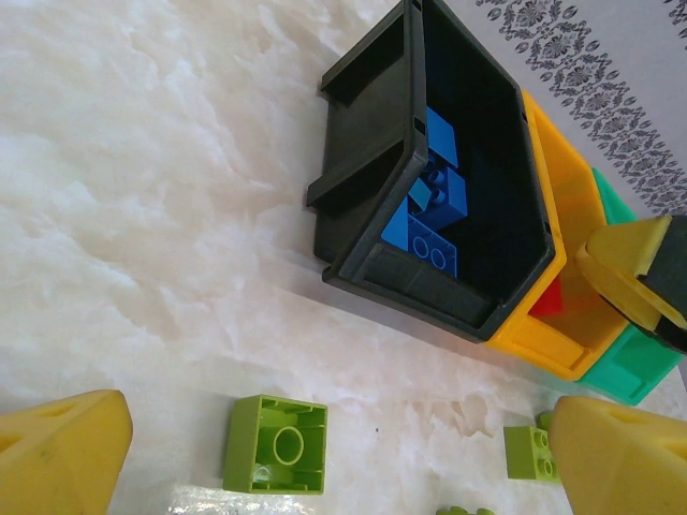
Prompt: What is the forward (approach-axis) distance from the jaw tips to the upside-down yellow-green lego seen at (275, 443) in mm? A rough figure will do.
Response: around 37 mm

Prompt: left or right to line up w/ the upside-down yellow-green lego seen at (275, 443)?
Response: left

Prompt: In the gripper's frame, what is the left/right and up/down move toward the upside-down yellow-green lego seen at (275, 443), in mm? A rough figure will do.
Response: 23 mm to the left, 53 mm down

